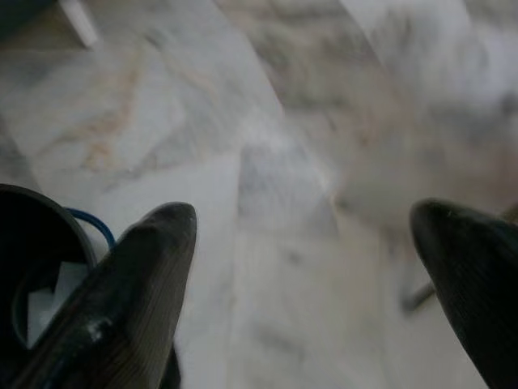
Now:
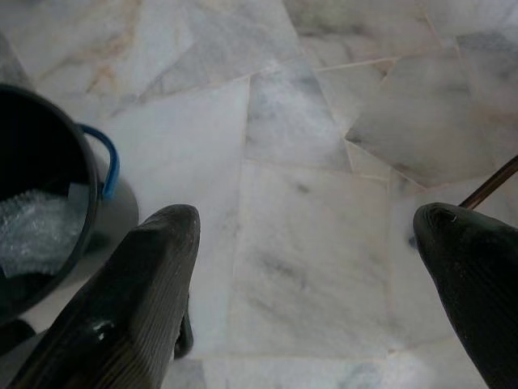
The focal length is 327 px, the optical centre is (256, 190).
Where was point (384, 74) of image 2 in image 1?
[365, 142]
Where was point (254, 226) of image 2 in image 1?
[249, 297]
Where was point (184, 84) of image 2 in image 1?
[177, 158]
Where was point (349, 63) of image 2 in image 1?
[332, 134]
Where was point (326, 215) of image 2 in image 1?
[320, 283]
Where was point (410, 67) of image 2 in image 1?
[389, 135]
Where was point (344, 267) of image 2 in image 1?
[341, 335]
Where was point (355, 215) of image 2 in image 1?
[348, 281]
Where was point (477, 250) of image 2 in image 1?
on the gripper
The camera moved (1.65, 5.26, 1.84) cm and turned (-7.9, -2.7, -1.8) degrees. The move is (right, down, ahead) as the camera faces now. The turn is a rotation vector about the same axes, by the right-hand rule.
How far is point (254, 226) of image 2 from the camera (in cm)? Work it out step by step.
Same point in image 1: (249, 297)
Lens distortion: small
Corrected for the turn = (249, 297) rotated by (7.9, 2.7, 1.8) degrees = (262, 249)
Parallax in y = 249 - 226 = 23 px
Pixels from centre = 249 - 190 = 59 px
Depth = (focal length × move down - pixels from centre × move ahead) / parallax = (327 × 5.26 - 59 × 1.84) / 23 = (1720.02 - 108.56) / 23 = 1611.46 / 23 = 70.1 cm
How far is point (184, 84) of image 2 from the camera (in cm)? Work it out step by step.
Same point in image 1: (177, 158)
Lens distortion: small
Corrected for the turn = (177, 158) rotated by (7.9, 2.7, 1.8) degrees = (193, 110)
Parallax in y = 110 - 84 = 26 px
Pixels from centre = 110 - 190 = -80 px
Depth = (focal length × move down - pixels from centre × move ahead) / parallax = (327 × 5.26 - (-80) × 1.84) / 26 = (1720.02 - (-147.2)) / 26 = 1867.22 / 26 = 71.8 cm
